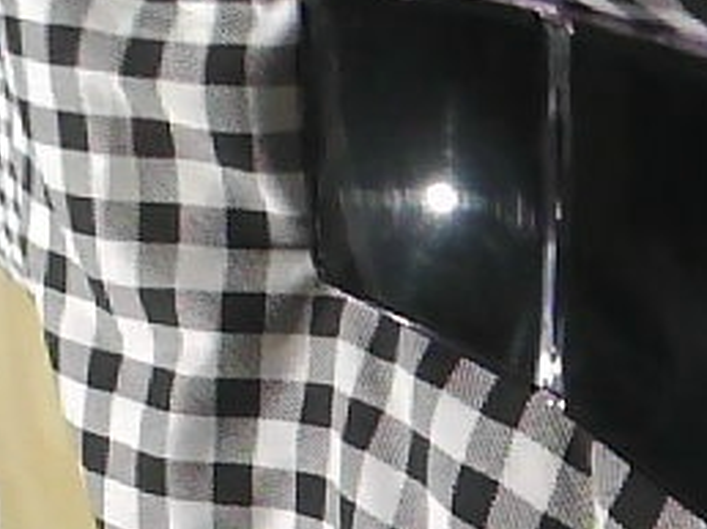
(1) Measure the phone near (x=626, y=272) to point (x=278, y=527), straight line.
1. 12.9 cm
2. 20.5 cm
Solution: 1.
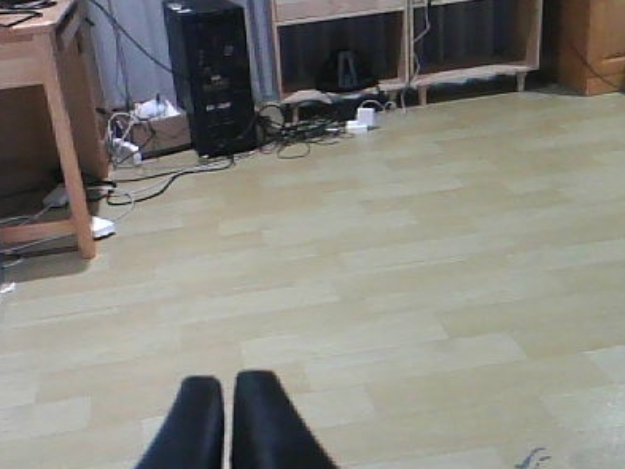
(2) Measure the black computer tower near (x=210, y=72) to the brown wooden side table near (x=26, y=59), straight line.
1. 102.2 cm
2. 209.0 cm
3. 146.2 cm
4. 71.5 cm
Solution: 1.
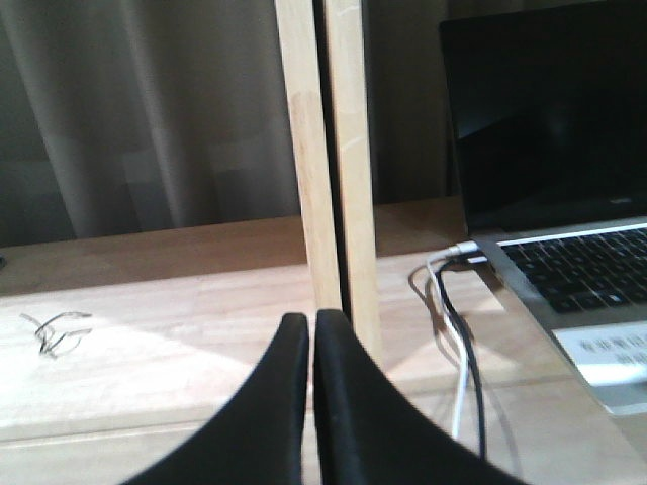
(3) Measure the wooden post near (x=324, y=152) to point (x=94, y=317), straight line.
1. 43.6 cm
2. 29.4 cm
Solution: 2.
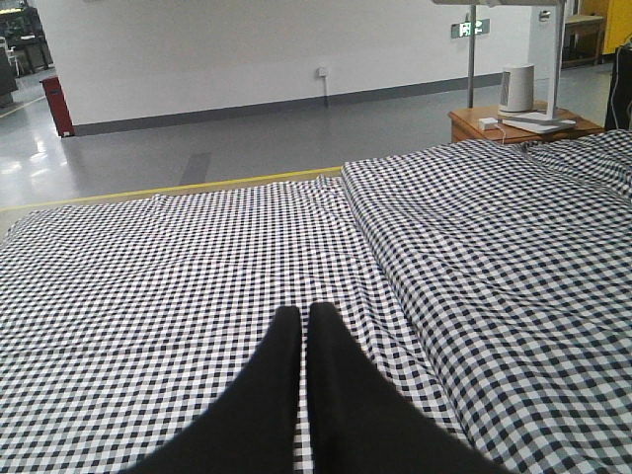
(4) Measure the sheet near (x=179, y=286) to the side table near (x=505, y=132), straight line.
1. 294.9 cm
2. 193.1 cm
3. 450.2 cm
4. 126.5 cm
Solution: 4.
